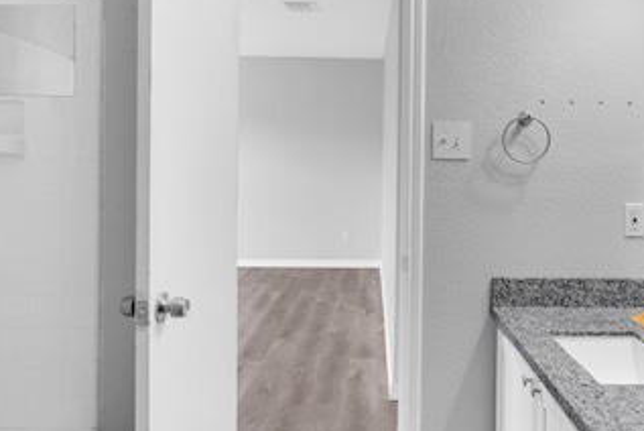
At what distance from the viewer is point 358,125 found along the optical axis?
272 inches

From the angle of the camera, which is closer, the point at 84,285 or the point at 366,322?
the point at 84,285

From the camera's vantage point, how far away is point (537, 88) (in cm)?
200

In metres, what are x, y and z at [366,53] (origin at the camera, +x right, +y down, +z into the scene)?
(0.49, -1.72, 6.58)

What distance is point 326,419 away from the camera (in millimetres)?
3078

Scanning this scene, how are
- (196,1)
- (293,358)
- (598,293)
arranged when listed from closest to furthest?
1. (196,1)
2. (598,293)
3. (293,358)

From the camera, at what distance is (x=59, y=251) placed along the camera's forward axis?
2.16 meters

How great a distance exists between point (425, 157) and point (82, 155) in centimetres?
111

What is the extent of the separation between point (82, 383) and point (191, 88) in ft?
3.62

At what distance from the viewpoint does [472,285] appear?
2073 mm

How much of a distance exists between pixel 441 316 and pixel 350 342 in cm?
231

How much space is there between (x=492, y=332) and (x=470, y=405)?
0.25 meters

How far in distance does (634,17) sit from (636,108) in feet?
0.99

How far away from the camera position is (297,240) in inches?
277

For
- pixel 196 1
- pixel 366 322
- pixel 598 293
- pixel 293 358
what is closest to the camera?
pixel 196 1

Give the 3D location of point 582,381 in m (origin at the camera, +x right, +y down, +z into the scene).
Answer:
(0.57, 0.36, 1.37)

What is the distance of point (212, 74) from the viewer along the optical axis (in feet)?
5.93

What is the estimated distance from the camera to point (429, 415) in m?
2.14

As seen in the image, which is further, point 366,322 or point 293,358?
point 366,322

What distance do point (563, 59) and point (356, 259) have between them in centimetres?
514

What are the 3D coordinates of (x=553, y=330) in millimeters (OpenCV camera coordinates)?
(665, 325, 1785)

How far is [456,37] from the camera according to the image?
1.99 meters

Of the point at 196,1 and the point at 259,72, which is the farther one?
the point at 259,72
